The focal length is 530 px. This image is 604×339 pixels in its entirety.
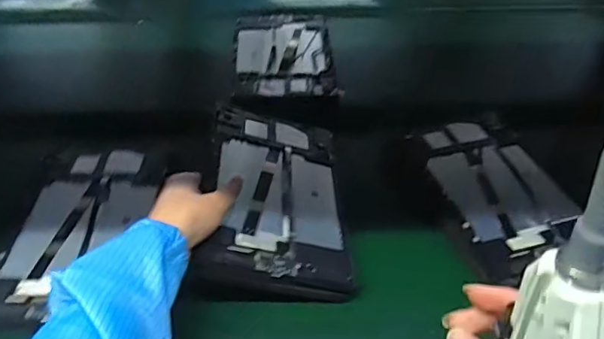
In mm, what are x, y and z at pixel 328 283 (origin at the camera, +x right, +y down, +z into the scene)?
(24, 106, 491)

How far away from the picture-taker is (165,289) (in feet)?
1.297

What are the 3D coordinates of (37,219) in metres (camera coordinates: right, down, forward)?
(-0.282, 0.053, 0.560)

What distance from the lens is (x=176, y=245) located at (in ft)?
1.371

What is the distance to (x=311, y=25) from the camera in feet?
2.883

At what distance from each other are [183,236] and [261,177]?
0.517ft

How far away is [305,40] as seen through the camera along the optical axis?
0.846 meters

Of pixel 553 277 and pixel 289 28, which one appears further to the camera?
pixel 289 28

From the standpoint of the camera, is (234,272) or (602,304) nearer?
(602,304)

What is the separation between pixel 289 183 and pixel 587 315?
404mm

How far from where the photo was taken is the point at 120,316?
0.355 metres

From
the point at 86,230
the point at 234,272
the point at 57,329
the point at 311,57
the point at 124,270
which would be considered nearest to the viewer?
the point at 57,329

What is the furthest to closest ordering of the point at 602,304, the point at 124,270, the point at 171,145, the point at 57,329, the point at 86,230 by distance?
the point at 171,145 → the point at 86,230 → the point at 124,270 → the point at 57,329 → the point at 602,304

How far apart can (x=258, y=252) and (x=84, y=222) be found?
0.204 metres

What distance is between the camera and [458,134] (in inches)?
26.38

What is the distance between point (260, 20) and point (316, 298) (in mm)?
545

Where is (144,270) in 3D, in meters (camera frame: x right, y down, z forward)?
(-0.115, 0.074, 0.386)

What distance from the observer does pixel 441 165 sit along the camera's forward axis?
0.632 m

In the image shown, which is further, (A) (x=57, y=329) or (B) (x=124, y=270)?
(B) (x=124, y=270)

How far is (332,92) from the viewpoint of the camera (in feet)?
2.447

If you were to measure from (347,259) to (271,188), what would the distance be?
11.2 cm

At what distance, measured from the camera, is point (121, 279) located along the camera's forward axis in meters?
0.372

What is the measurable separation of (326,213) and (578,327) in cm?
37.5
